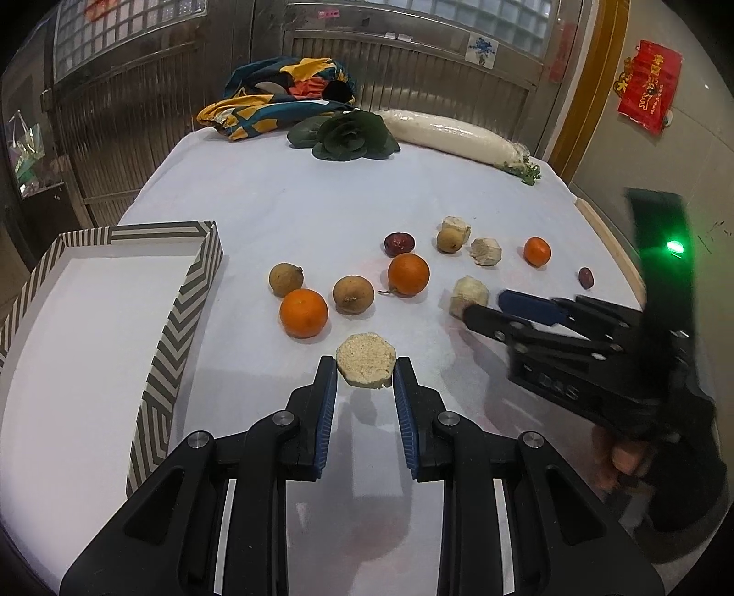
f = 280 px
Q: depth from camera for the pale sugarcane chunk at (366, 367)
Options: 12.0cm | 25.7cm | 5.6cm
A: 12.0cm
Q: Distance from camera to the spot at (373, 117): does it exceed 25cm?
Options: Yes | No
A: Yes
Q: Could you check which is nearer to the camera, the striped-sided box at (165, 349) or the spot at (520, 201)?
Options: the striped-sided box at (165, 349) | the spot at (520, 201)
A: the striped-sided box at (165, 349)
Q: distance camera the long white radish at (450, 135)
Options: 29.1cm | 43.4cm | 19.5cm | 64.8cm
A: 43.4cm
Q: Please give distance of the pale sugarcane chunk at (366, 367) from the striped-sided box at (165, 349).
Options: 5.8cm | 11.7cm
A: 11.7cm
Q: Which one is closer up, the spot at (187, 188) or the colourful cloth at (280, 99)?
Options: the spot at (187, 188) | the colourful cloth at (280, 99)
A: the spot at (187, 188)
Q: distance from camera to the spot at (481, 417)?
Options: 16.5cm | 9.8cm
A: 16.5cm
Q: Estimate how far from the lens the spot at (227, 321) is.
Options: 18.5cm | 30.1cm | 48.8cm
A: 18.5cm
